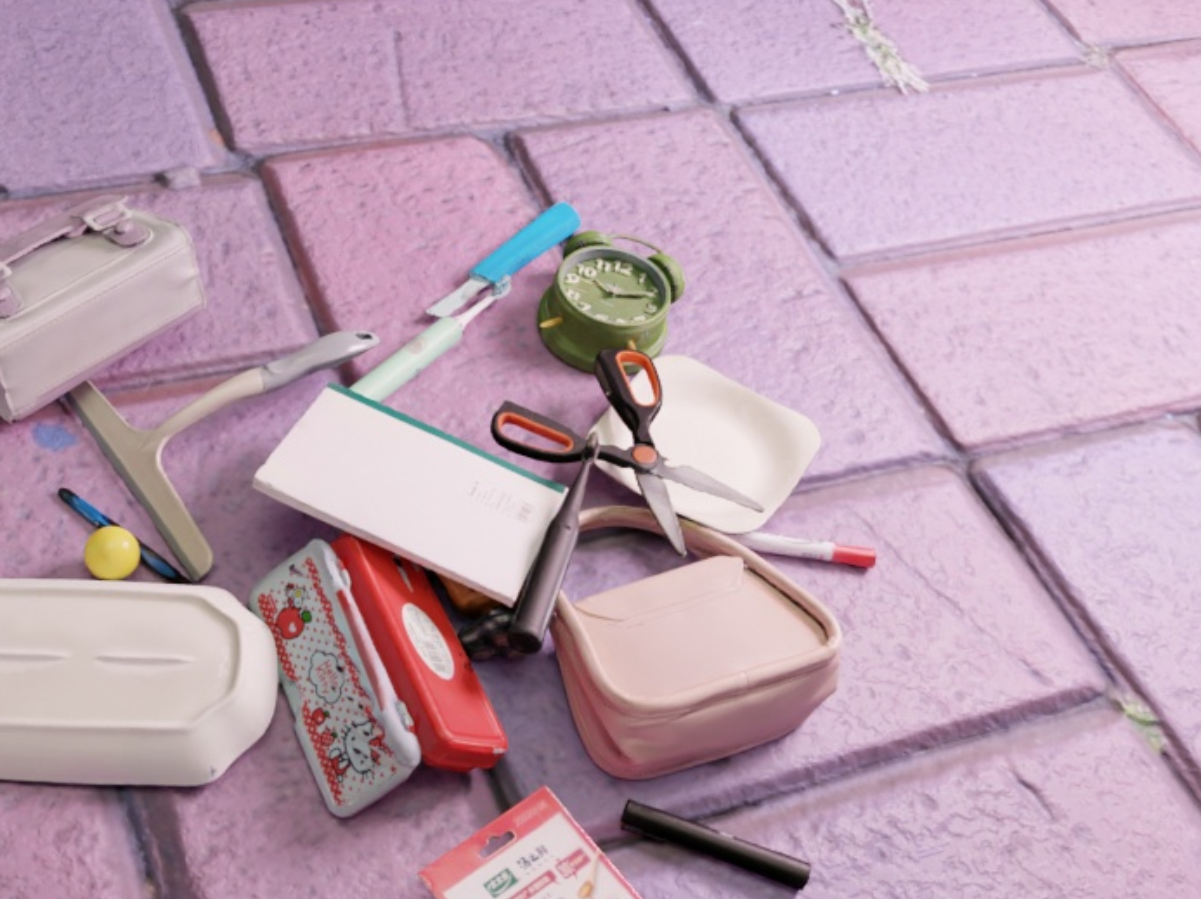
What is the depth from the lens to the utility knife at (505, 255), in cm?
143.9
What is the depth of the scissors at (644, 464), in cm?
126.3
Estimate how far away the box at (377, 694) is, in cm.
113.4
